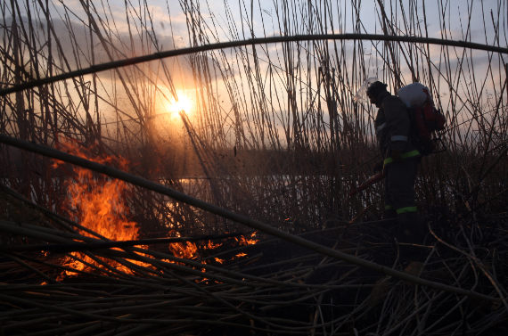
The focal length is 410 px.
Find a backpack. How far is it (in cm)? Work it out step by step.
Position in the image: (423, 118)
Edge pixels: (412, 84), (434, 151)
Size in pixels = √((434 − 412)² + (151 − 84)²) = 71 px
Real size ≈ 74.5 cm
Depth = focal length × real size ÷ size in pixels = 410 × 74.5 ÷ 71 = 430.2 cm
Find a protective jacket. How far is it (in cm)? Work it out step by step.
Position in the image: (393, 127)
Edge pixels: (385, 91), (403, 158)
Size in pixels = √((403 − 385)² + (158 − 91)²) = 69 px
Real size ≈ 74.1 cm
Depth = focal length × real size ÷ size in pixels = 410 × 74.1 ÷ 69 = 440.3 cm
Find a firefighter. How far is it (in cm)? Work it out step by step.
Position in the image: (397, 161)
Edge pixels: (383, 83), (410, 240)
Size in pixels = √((410 − 383)² + (240 − 83)²) = 159 px
Real size ≈ 167.8 cm
Depth = focal length × real size ÷ size in pixels = 410 × 167.8 ÷ 159 = 432.7 cm
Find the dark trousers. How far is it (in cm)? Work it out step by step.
Position in the image: (403, 199)
Edge pixels: (398, 161), (408, 241)
Size in pixels = √((408 − 398)² + (241 − 161)²) = 81 px
Real size ≈ 82.8 cm
Depth = focal length × real size ÷ size in pixels = 410 × 82.8 ÷ 81 = 419.1 cm
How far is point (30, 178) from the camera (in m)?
3.651
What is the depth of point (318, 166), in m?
4.391
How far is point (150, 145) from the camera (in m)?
4.057
